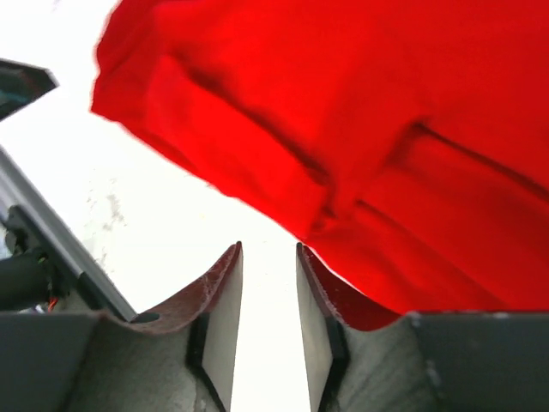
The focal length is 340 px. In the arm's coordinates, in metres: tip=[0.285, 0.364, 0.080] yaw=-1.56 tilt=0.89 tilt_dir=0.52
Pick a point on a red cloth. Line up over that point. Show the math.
Red cloth: at (382, 126)
Spot straight below the gripper: (318, 232)
Gap right in the image ~ 0.034 m
Gap up in the image ~ 0.059 m
Image right, in the arm's axes = (cos(yaw), sin(yaw)) = (cos(-1.56), sin(-1.56)) = (0.011, -1.000)
Image up, in the arm's axes = (-sin(yaw), cos(yaw)) = (1.000, 0.011)
Move = gap right * image right + gap up * image up = 0.034 * (0.011, -1.000) + 0.059 * (1.000, 0.011) = (0.059, -0.033) m
Goal = tip + move = (0.285, 0.364) + (0.059, -0.033) = (0.344, 0.331) m
Length of the move = sqrt(0.059**2 + (-0.033)**2) = 0.068 m
Lined up before moving (within 0.02 m)? 0.068 >= 0.02, so no
